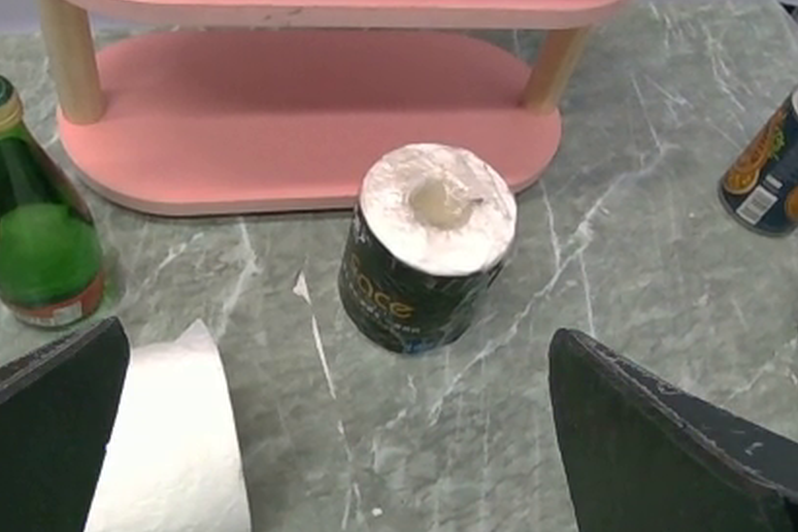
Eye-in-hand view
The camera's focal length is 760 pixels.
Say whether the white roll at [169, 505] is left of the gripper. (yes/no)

yes

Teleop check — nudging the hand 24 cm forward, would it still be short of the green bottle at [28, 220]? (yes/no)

no

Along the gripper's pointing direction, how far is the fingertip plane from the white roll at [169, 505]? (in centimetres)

That'd be 5.1 cm.

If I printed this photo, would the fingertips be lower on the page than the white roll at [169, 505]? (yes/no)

No.

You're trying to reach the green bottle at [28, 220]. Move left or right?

Left.

